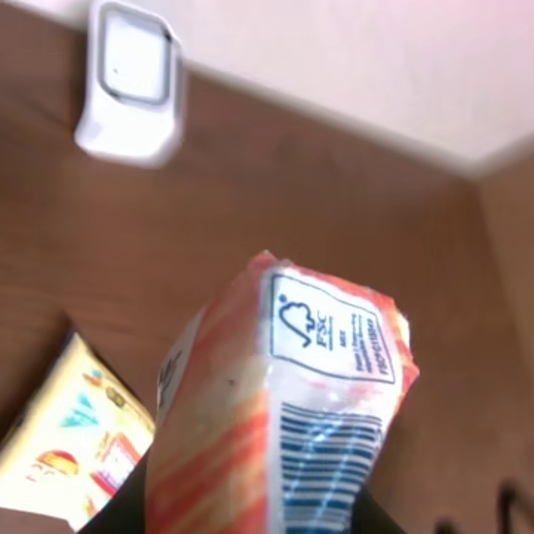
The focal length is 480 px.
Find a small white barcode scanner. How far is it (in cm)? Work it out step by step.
Pixel: (129, 131)
Edge pixels: (86, 78), (183, 89)
Apparent size = sqrt((183 - 86)**2 + (89 - 78)**2) = 98 px
True size ~ 9.6 cm
Distance from the camera = focal length * true size / apparent size = 480 * 9.6 / 98 = 47.0 cm
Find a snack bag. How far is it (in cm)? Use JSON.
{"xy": [291, 371], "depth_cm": 7.1}
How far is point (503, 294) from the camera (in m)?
0.895
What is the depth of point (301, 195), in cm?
64.6
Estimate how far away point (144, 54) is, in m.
0.454
